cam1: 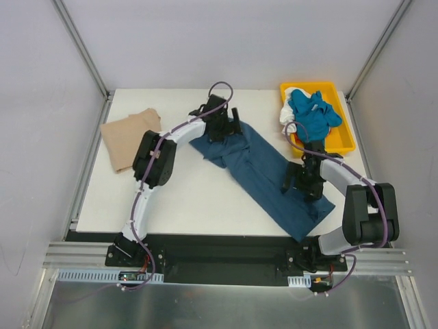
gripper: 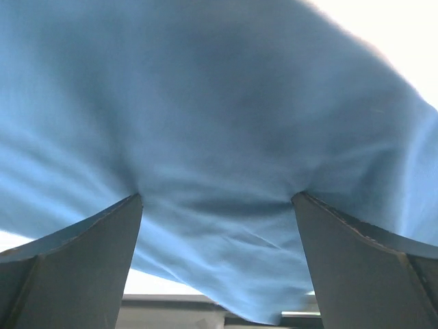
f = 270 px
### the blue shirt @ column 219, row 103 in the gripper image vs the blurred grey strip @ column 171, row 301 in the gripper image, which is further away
blurred grey strip

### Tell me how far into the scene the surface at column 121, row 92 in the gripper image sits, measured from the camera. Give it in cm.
11.4

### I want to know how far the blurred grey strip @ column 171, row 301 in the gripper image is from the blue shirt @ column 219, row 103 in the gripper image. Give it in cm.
24.2

